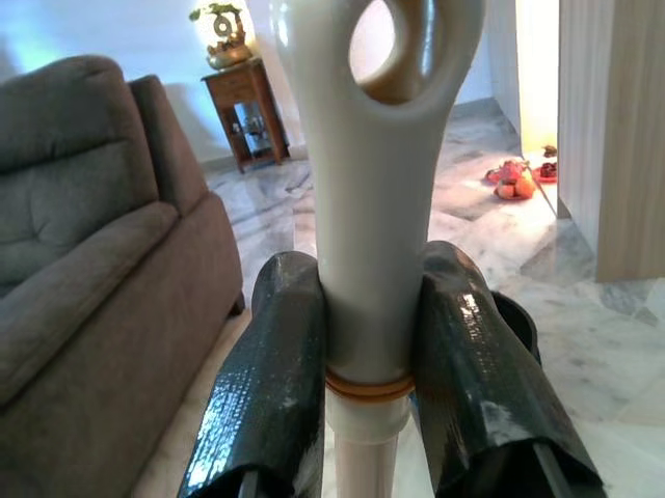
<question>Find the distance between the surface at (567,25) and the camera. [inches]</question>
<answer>48 inches</answer>
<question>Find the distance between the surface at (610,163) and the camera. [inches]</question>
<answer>40 inches</answer>
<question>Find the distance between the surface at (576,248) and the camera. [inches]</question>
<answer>54 inches</answer>
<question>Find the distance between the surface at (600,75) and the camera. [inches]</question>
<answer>41 inches</answer>
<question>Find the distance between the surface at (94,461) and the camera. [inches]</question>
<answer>34 inches</answer>
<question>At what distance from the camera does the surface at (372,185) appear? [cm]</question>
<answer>7 centimetres</answer>
